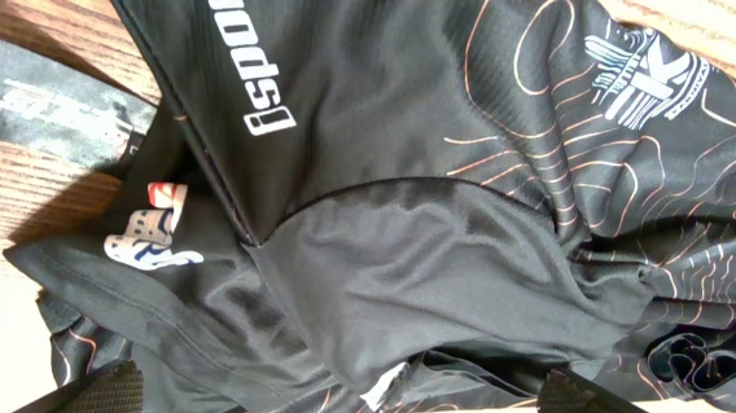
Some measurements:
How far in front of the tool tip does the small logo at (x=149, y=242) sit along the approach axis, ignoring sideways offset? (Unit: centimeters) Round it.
5 cm
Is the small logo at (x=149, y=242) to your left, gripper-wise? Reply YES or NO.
YES
